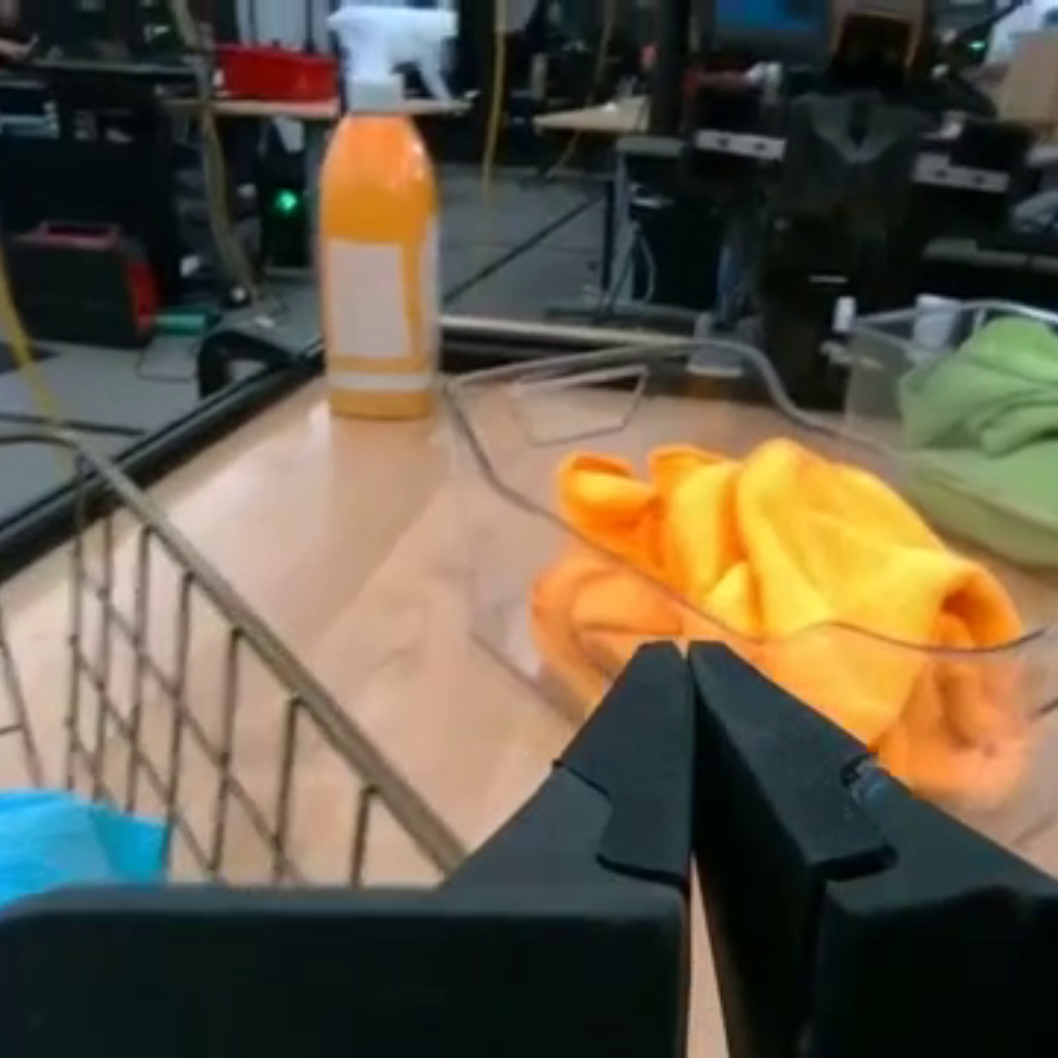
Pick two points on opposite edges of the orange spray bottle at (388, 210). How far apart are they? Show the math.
Real size ~ 7.3 cm
Opposite edges: (322, 208), (437, 213)
Size in the image = sqrt((437 - 322)**2 + (213 - 208)**2) = 115 px
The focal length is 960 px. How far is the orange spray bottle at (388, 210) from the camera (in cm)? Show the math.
Distance from the camera = focal length * real size / size in the image = 960 * 7.3 / 115 = 60.9 cm
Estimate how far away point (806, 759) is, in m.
0.076
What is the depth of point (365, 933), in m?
0.035
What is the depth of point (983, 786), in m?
0.321
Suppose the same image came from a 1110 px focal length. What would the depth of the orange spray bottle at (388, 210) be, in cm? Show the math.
Distance from the camera = focal length * real size / size in the image = 1110 * 7.3 / 115 = 70.5 cm
